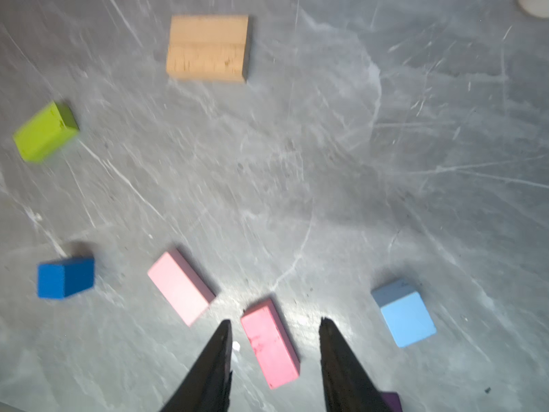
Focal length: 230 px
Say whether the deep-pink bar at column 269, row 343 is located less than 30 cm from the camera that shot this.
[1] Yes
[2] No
1
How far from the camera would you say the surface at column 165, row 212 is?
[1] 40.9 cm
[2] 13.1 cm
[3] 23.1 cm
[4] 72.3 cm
3
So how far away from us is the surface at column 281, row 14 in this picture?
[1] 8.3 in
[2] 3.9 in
1
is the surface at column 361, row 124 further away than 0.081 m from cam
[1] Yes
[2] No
1
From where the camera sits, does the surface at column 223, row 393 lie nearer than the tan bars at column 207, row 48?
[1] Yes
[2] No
1
